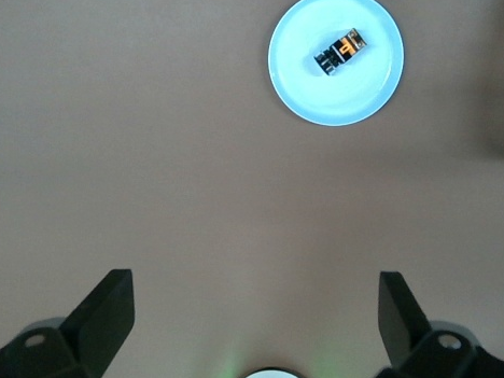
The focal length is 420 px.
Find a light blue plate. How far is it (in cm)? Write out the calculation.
Pixel: (349, 95)
Edges: (268, 57), (403, 57)
Size in the image = 403 - 268 = 135 px
Actual size ≈ 18.6 cm
Depth = focal length × actual size / size in the image = 420 × 18.6 / 135 = 57.9 cm
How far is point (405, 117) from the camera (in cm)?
60.8
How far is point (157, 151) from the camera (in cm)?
63.8
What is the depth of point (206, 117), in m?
0.622
